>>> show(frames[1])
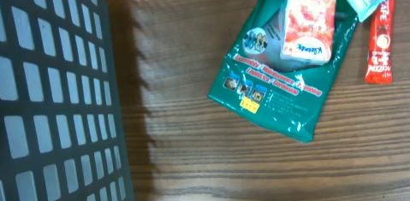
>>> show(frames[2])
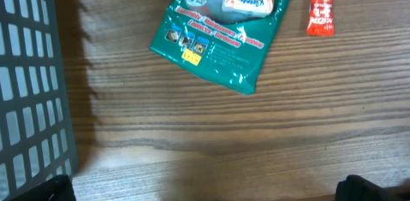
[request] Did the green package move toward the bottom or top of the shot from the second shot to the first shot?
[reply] Bottom
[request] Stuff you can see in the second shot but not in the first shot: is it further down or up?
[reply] Down
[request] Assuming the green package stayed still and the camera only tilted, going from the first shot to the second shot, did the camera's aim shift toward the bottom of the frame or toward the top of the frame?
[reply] Toward the bottom of the frame
